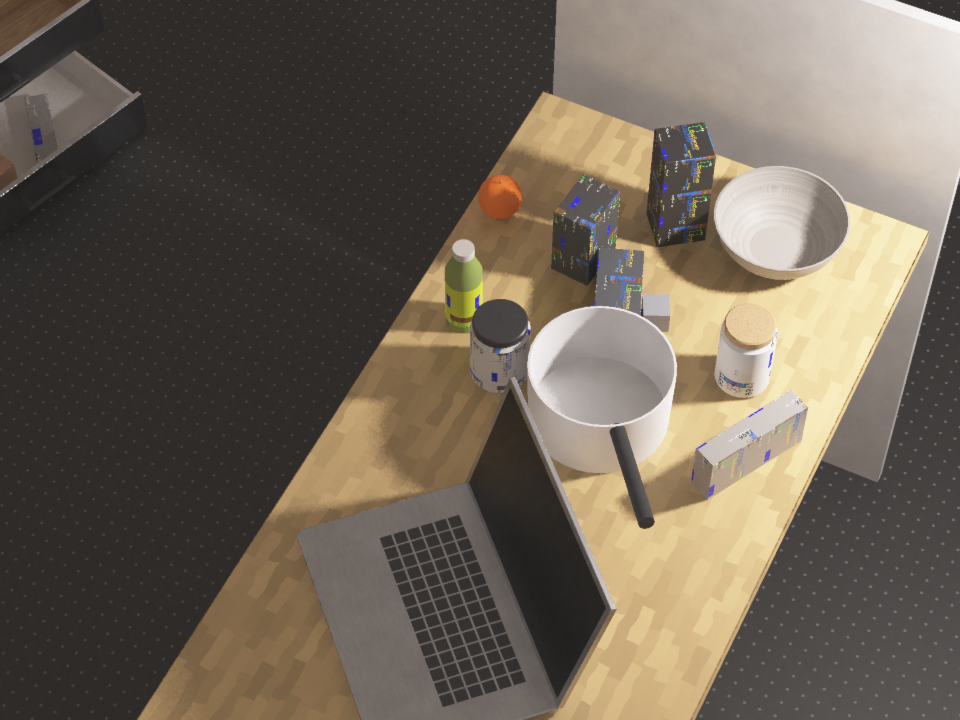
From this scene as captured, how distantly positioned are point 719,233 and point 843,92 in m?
0.283

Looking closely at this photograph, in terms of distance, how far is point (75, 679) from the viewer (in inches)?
148.00

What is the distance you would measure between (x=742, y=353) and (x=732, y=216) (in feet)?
1.035

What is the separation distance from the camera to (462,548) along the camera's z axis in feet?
9.892

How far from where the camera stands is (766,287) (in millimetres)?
3290

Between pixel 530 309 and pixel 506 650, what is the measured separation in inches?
22.03

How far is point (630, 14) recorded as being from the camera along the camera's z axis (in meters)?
3.393

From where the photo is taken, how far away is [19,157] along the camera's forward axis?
14.484ft

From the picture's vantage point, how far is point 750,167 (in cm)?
342.4

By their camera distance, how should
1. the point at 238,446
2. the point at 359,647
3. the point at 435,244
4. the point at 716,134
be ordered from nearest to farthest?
the point at 359,647
the point at 716,134
the point at 238,446
the point at 435,244

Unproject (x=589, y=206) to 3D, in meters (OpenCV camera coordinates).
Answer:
(0.154, -0.215, 3.211)

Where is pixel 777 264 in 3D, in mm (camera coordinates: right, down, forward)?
(430, -138, 3310)

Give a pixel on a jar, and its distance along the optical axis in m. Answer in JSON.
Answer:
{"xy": [746, 350], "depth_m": 3.087}

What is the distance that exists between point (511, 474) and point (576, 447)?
15.1 centimetres

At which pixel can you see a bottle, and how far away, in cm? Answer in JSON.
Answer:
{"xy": [462, 287], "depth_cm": 315.4}

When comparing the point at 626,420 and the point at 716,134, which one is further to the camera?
the point at 716,134

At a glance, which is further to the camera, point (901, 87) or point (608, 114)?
point (608, 114)

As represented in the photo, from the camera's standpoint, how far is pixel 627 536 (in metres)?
3.042

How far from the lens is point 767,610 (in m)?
3.839
